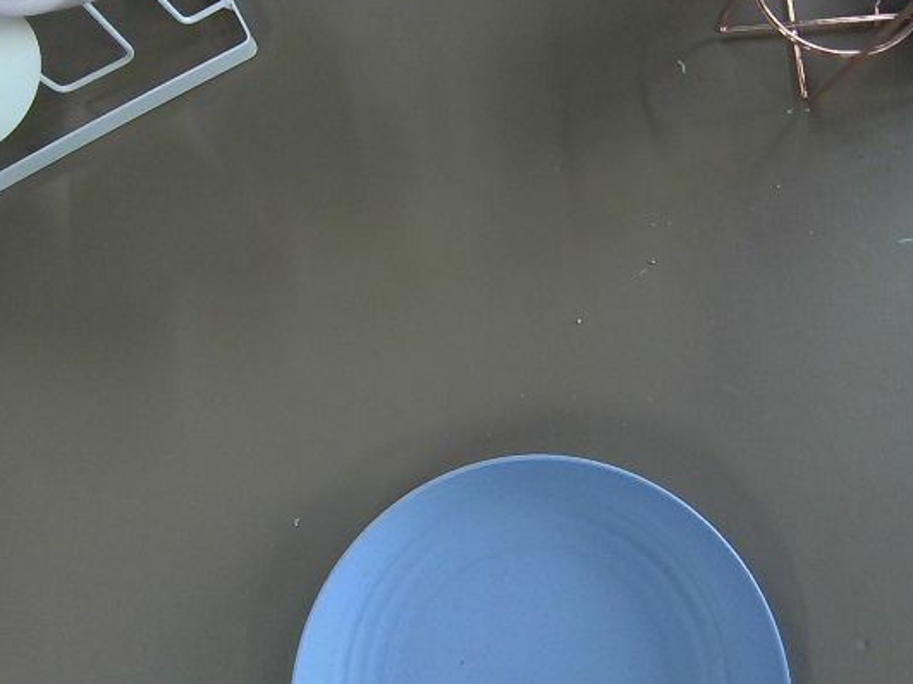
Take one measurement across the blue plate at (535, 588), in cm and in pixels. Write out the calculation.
Real size ≈ 20.0 cm
Opposite edges: (324, 588), (757, 588)
Size in the image = 757 - 324 = 433 px
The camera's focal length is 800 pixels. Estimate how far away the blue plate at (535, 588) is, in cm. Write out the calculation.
Depth = focal length × real size / size in the image = 800 × 20.0 / 433 = 37.0 cm
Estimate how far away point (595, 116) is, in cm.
42.0
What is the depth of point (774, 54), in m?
0.43
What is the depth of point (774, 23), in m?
0.37
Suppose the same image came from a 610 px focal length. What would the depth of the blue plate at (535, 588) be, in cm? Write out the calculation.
Depth = focal length × real size / size in the image = 610 × 20.0 / 433 = 28.2 cm
